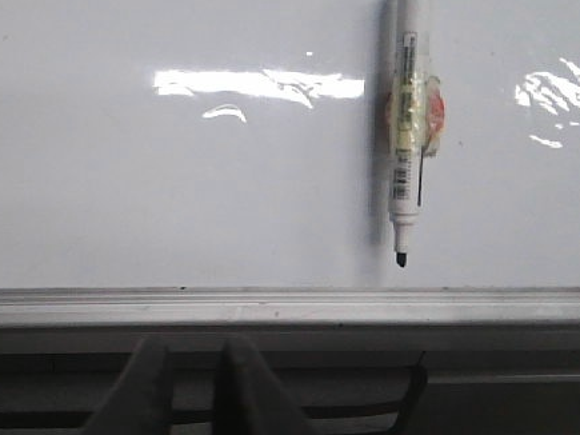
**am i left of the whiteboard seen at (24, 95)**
No

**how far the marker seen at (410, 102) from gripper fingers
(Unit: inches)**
8.8 in

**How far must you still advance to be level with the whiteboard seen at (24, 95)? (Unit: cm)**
21.2 cm

